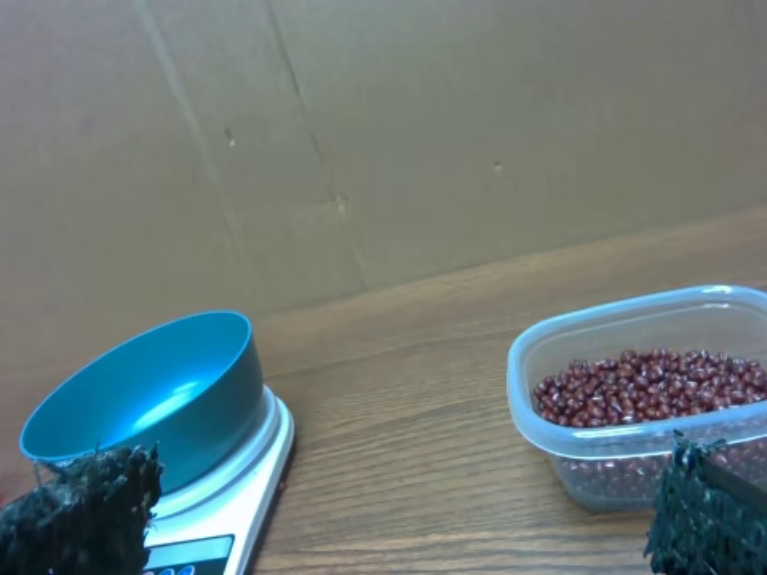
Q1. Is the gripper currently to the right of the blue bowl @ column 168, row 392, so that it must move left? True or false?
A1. True

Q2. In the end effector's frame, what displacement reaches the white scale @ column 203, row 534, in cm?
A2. 13.4 centimetres to the left, 21.1 centimetres down and 16.1 centimetres forward

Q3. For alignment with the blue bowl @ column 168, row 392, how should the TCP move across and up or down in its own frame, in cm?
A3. 21.4 centimetres to the left and 20.1 centimetres down

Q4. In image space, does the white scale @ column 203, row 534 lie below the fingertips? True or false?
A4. True

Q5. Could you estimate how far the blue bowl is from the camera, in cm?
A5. 45.0 centimetres

